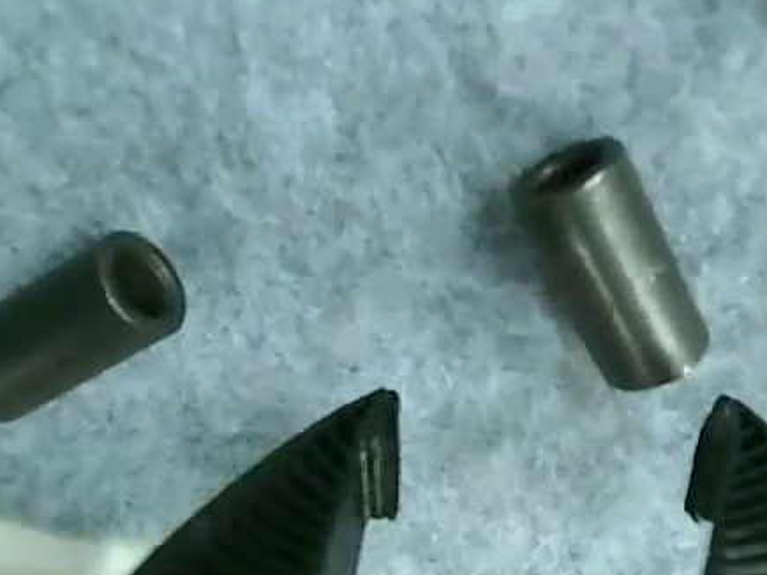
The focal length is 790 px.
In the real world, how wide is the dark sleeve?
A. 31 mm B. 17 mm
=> B. 17 mm
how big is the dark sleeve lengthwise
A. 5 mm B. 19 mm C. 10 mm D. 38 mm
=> D. 38 mm
